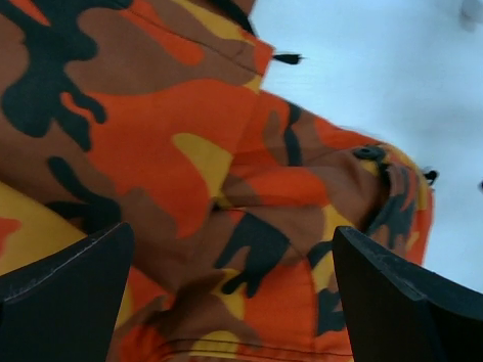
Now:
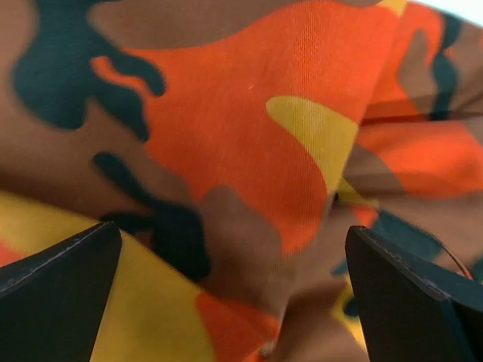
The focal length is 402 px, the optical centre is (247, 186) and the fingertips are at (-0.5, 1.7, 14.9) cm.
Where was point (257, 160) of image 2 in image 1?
[164, 173]
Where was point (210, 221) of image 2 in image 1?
[127, 211]
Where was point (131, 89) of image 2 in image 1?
[83, 116]
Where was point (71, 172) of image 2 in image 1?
[30, 166]
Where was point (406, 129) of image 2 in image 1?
[266, 168]
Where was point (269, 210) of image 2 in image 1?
[170, 207]
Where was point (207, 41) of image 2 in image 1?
[138, 94]
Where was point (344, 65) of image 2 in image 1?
[222, 119]
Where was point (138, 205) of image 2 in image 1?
[77, 195]
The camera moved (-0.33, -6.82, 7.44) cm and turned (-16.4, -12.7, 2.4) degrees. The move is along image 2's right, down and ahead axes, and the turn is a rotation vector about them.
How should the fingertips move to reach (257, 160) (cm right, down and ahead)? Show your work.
Match in image 1: (164, 173)
Lens distortion: small
Corrected for the turn = (164, 173) rotated by (16.4, 12.7, -2.4) degrees = (250, 56)
Parallax in y = 56 - 160 = -104 px
Pixels from centre = 56 - 186 = -130 px
Depth = (focal length × move down - pixels from centre × move ahead) / parallax = (402 × (-6.82) - (-130) × 7.44) / (-104) = (-2741.64 - (-967.2)) / (-104) = -1774.44 / (-104) = 17.1 cm
Right of the camera = (x - centre x) × depth / focal length = (257 - 247) × 17.1 / 402 = 0.4 cm
Down from the camera = (y - centre y) × depth / focal length = (160 - 186) × 17.1 / 402 = -1.1 cm
Offset = (right, down, depth) - fingertips = (0.4, -1.1, 17.1) - (-0.5, 1.7, 14.9) = (0.9, -2.8, 2.2) cm
Is that point where the fingertips would close? no
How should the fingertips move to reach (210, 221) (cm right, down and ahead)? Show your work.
Match in image 1: (127, 211)
Lens distortion: small
Corrected for the turn = (127, 211) rotated by (16.4, 12.7, -2.4) degrees = (217, 98)
Parallax in y = 98 - 221 = -123 px
Pixels from centre = 98 - 186 = -88 px
Depth = (focal length × move down - pixels from centre × move ahead) / parallax = (402 × (-6.82) - (-88) × 7.44) / (-123) = (-2741.64 - (-654.72)) / (-123) = -2086.92 / (-123) = 17.0 cm
Right of the camera = (x - centre x) × depth / focal length = (210 - 247) × 17.0 / 402 = -1.6 cm
Down from the camera = (y - centre y) × depth / focal length = (221 - 186) × 17.0 / 402 = 1.5 cm
Offset = (right, down, depth) - fingertips = (-1.6, 1.5, 17.0) - (-0.5, 1.7, 14.9) = (-1.1, -0.2, 2.1) cm
Is that point where the fingertips would close? maybe
